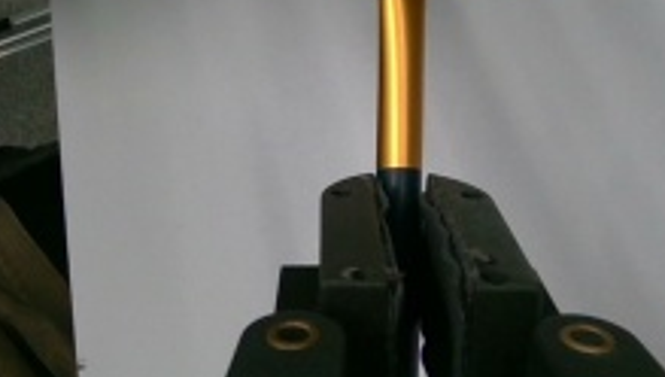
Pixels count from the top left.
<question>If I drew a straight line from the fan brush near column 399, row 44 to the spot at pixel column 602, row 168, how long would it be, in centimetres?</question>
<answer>Approximately 14.8cm.</answer>
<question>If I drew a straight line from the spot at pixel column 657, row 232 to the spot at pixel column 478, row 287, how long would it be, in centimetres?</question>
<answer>Approximately 15.6cm.</answer>
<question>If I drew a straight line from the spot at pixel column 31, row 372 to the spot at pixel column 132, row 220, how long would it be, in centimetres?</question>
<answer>Approximately 11.3cm.</answer>
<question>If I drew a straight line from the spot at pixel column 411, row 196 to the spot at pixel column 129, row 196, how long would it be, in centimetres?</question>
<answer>Approximately 18.3cm.</answer>
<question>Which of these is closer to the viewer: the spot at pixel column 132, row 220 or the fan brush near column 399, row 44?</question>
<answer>The fan brush near column 399, row 44.</answer>
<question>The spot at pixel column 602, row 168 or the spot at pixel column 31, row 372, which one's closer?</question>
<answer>The spot at pixel column 602, row 168.</answer>
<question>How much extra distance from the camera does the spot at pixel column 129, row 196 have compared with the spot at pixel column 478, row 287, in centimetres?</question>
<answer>Approximately 18.1cm.</answer>
